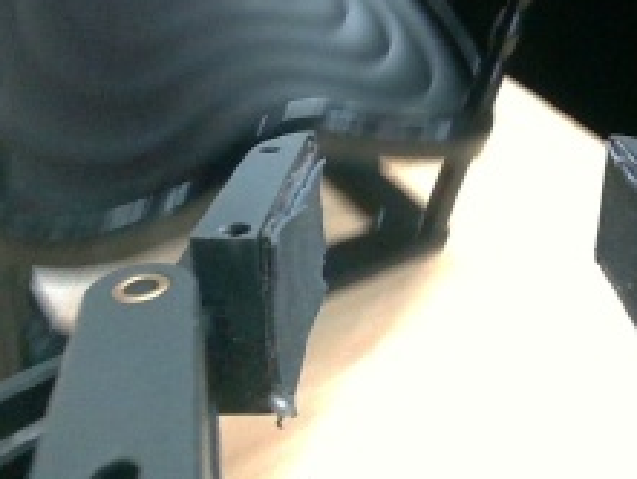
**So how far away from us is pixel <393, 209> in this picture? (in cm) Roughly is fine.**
40 centimeters.

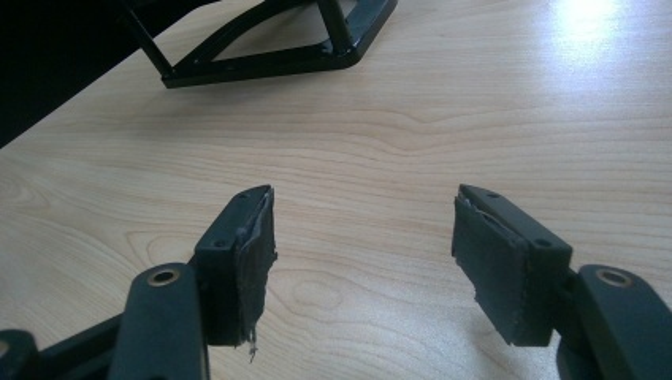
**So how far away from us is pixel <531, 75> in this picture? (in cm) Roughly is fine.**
21 centimeters.

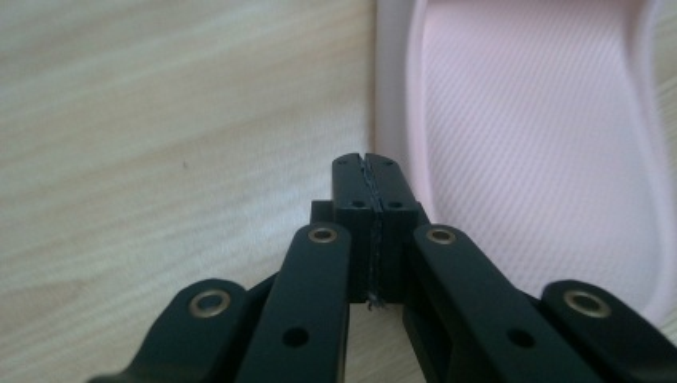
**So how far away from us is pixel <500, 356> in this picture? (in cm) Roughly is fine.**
5 centimeters.

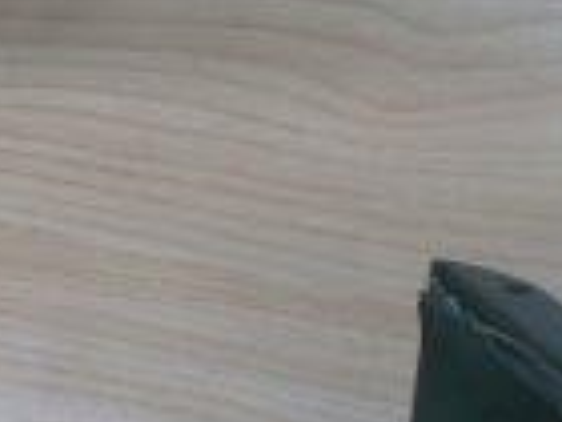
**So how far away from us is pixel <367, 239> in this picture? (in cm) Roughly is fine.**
16 centimeters.

